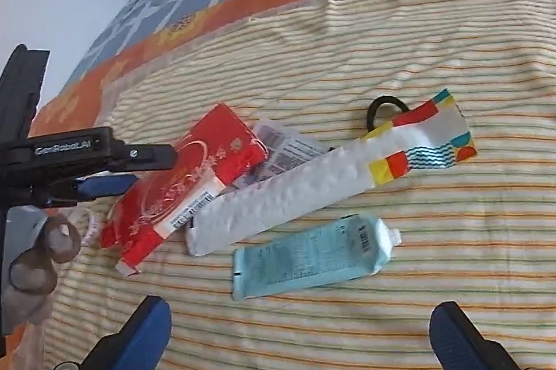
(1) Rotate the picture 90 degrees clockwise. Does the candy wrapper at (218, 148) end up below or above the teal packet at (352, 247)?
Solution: above
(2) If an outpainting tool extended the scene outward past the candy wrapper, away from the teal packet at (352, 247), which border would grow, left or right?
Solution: left
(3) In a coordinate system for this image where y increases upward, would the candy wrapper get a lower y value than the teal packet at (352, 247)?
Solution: no
